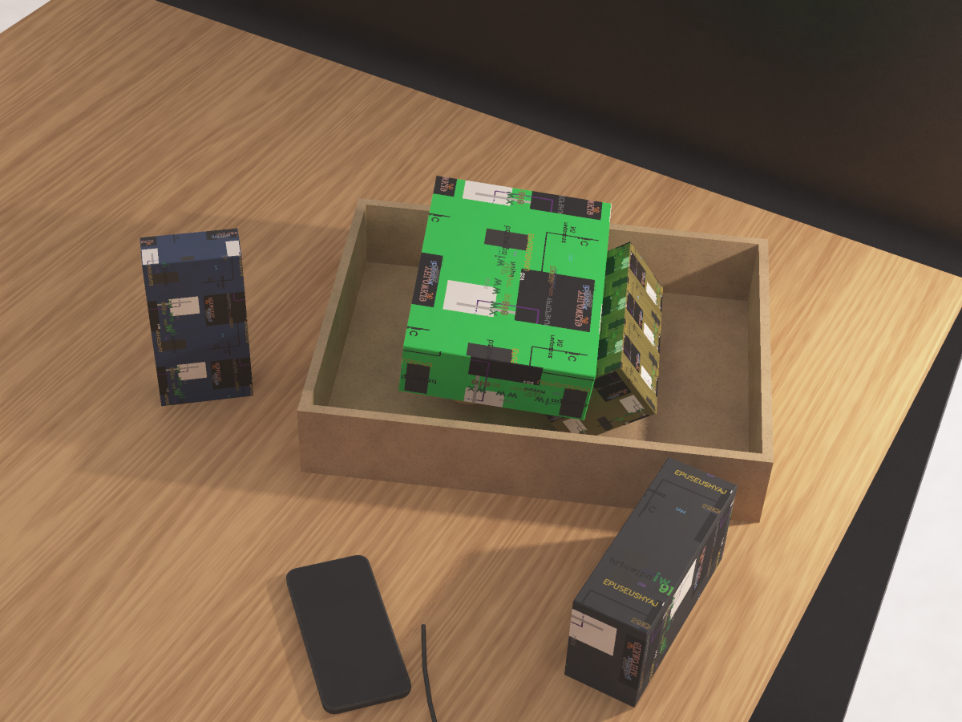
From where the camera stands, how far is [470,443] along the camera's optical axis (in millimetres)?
1351

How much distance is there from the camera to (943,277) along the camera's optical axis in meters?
1.631

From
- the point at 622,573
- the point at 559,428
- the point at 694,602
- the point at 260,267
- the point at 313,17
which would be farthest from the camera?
the point at 313,17

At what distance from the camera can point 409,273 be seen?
5.246 ft

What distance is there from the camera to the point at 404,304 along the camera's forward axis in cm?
156.5

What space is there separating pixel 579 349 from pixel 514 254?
0.117m

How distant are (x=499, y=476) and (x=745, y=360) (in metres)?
0.296

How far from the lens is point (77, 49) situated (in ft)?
6.183

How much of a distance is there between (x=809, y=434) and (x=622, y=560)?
317mm

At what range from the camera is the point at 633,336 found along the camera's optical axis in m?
1.410

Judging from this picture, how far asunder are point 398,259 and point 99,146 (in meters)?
0.385

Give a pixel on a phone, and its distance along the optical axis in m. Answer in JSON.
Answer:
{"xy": [347, 634], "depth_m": 1.262}

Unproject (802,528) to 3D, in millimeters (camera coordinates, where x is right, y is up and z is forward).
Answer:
(276, -143, 1373)

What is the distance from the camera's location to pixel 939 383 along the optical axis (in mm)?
1773

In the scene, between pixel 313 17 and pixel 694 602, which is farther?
pixel 313 17

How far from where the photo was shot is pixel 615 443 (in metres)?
1.335

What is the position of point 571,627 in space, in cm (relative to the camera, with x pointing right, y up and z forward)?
(6.9, -20.1, 120.9)
